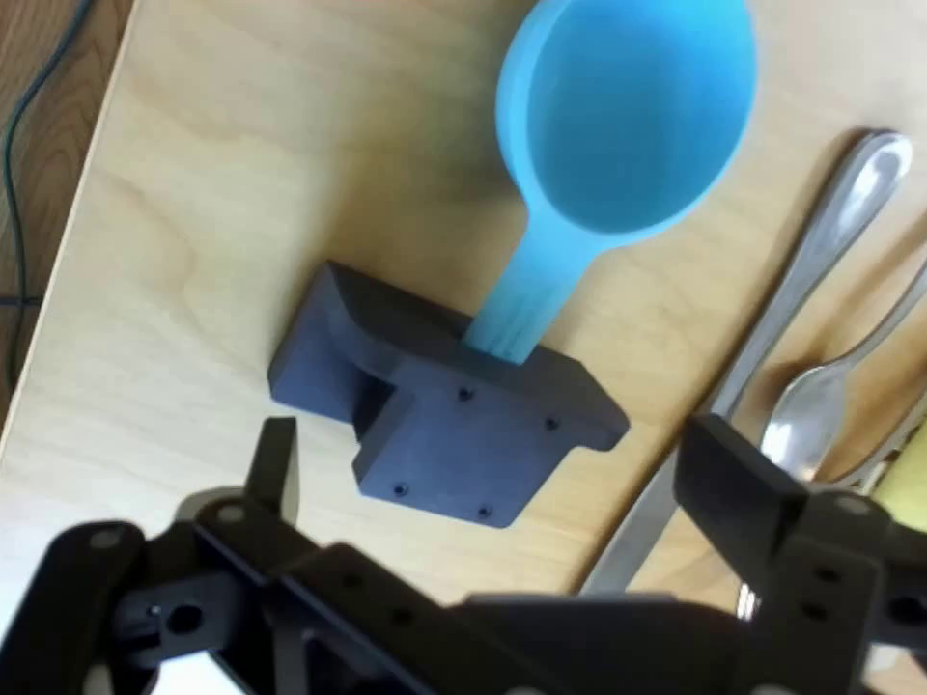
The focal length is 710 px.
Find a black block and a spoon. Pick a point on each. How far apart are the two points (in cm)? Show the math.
Black block: at (465, 454), depth: about 19.3 cm
Spoon: at (808, 414), depth: about 27.5 cm
Gap in the image plane: about 14.6 cm
Depth gap = 27.5 - 19.3 = 8.2 cm
Total distance = sqrt(gap in the image plane^2 + depth gap^2) = sqrt(14.6^2 + 8.2^2) = 16.7 cm
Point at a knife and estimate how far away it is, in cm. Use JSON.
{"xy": [808, 270], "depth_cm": 25.4}
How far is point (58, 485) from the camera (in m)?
0.21
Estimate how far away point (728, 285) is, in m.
0.25
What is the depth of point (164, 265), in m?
0.19
